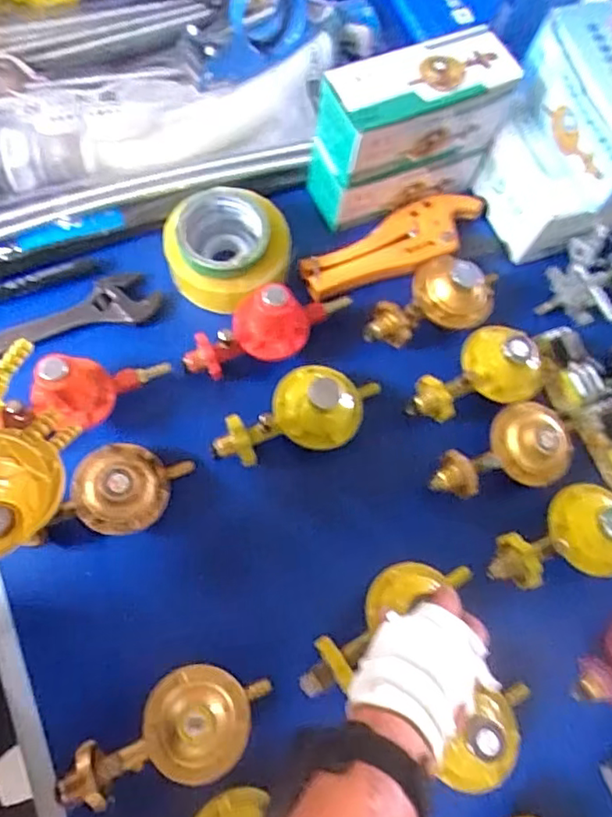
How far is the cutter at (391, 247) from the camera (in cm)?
64.4
